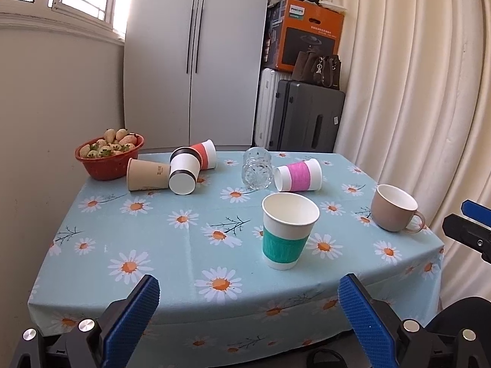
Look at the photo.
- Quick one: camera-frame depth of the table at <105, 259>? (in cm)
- 30.0 centimetres
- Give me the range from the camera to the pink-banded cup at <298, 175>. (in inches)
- 19.2 inches
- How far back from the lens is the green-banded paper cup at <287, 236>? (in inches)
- 11.3 inches
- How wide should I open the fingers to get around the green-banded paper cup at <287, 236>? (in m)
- 0.061 metres
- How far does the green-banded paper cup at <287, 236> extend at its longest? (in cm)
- 10.4 centimetres
